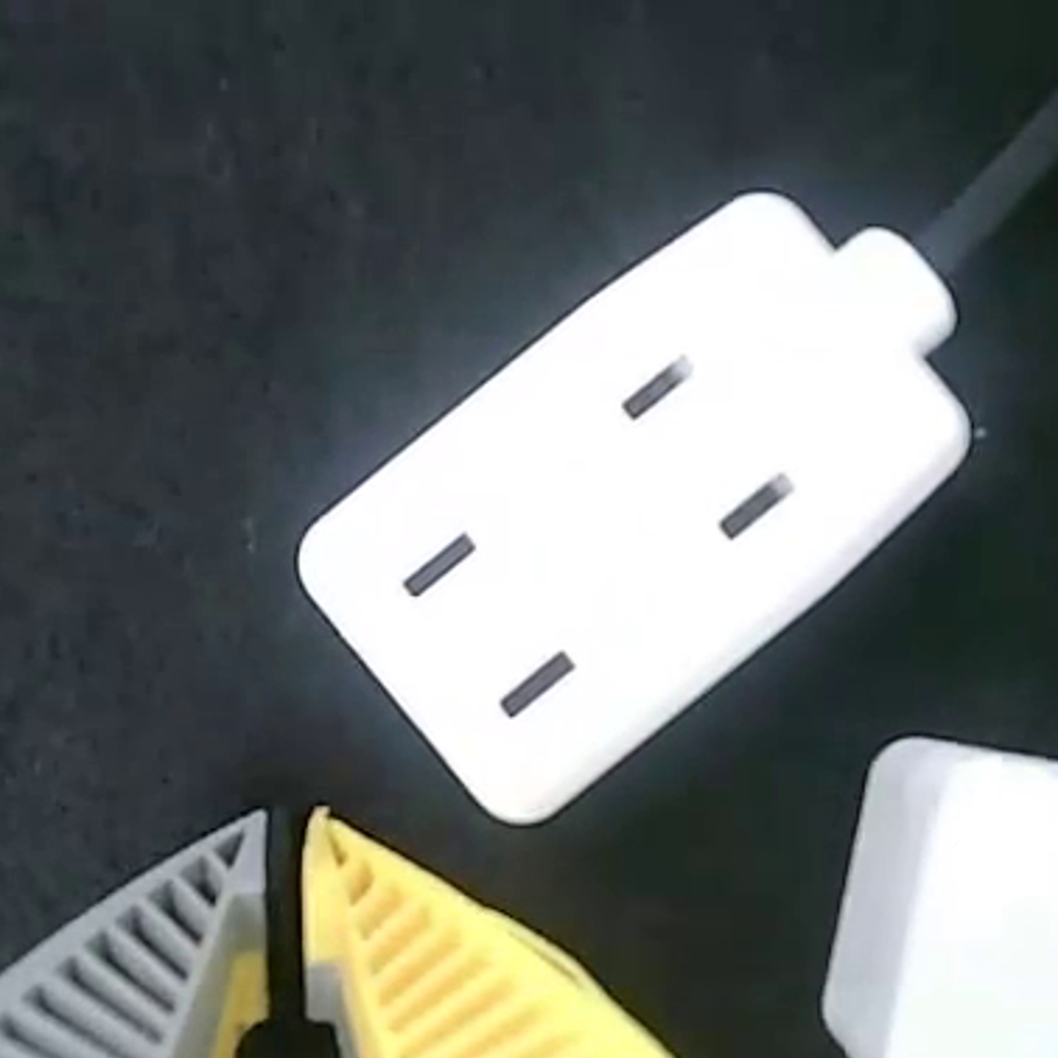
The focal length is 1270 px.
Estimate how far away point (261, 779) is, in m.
0.120
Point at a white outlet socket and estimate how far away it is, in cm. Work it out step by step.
Position in the image: (642, 575)
Edges: (695, 228), (919, 504)
Size in pixels = √((919 - 695)² + (504 - 228)²) = 355 px
Real size ≈ 2.7 cm
Depth = focal length · real size / size in pixels = 1270 · 2.7 / 355 = 9.7 cm
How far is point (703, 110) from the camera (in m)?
0.118
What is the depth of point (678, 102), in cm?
11.8
